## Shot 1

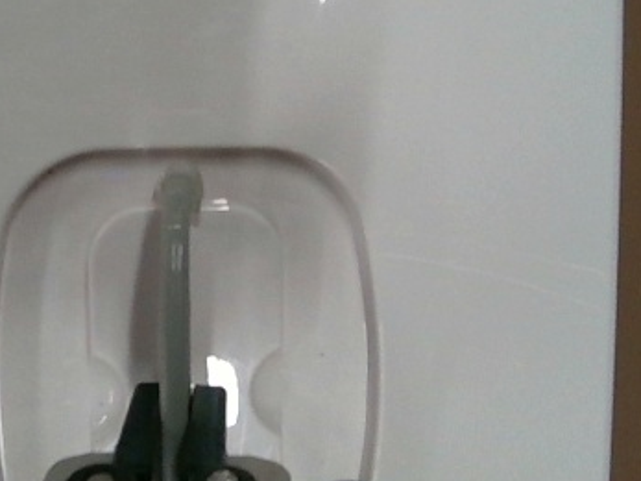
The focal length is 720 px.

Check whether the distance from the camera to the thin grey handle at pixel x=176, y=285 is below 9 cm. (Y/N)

N

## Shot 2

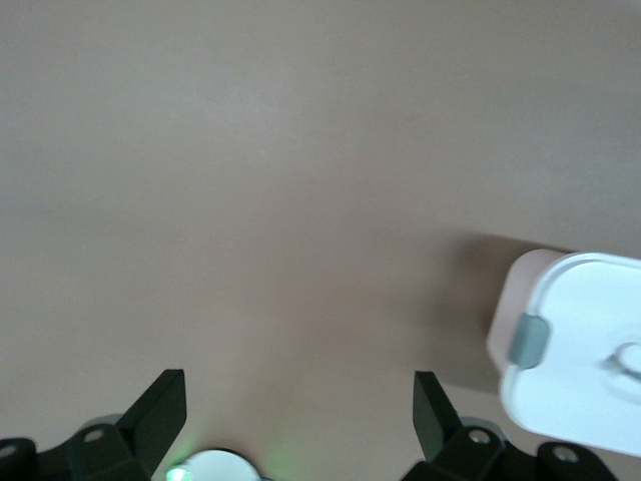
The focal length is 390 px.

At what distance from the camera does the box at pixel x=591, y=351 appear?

46.0 cm

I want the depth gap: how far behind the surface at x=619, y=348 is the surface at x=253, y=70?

10.9 cm

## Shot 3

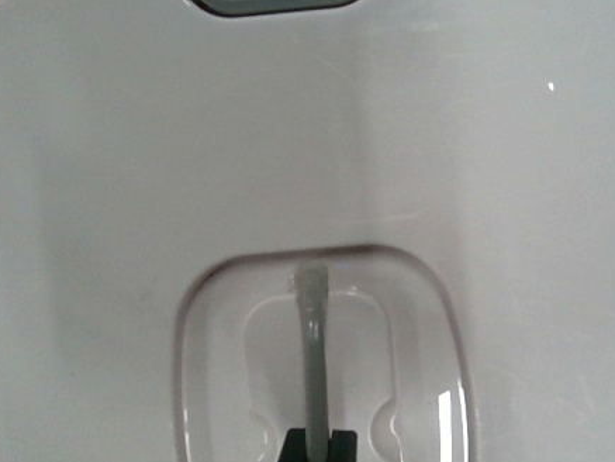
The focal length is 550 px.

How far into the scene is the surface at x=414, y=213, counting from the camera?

16.9 cm

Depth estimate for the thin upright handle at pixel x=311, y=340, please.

17.2 cm

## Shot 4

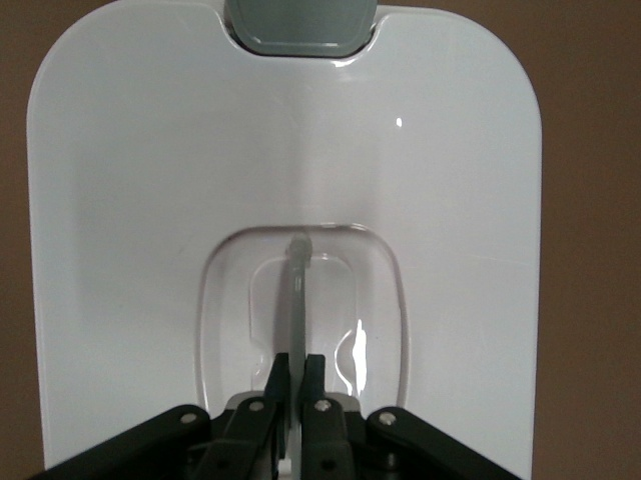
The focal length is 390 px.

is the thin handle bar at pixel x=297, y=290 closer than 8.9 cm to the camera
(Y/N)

N

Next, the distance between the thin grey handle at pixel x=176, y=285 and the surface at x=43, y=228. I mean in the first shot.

3.8 cm

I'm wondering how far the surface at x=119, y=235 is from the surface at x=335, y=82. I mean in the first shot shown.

6.5 cm

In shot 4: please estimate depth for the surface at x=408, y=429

10.7 cm

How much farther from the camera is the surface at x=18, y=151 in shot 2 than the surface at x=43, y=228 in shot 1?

43.9 cm

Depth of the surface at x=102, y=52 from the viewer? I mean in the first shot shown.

16.5 cm

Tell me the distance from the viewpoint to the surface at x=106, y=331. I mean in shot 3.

18.3 cm

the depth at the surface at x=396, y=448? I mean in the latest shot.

10.3 cm

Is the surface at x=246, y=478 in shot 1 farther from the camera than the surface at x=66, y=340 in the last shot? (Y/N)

N

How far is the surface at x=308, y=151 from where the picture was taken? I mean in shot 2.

58.4 cm

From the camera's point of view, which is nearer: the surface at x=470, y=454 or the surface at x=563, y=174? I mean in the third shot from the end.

the surface at x=470, y=454

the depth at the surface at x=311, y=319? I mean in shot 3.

17.3 cm

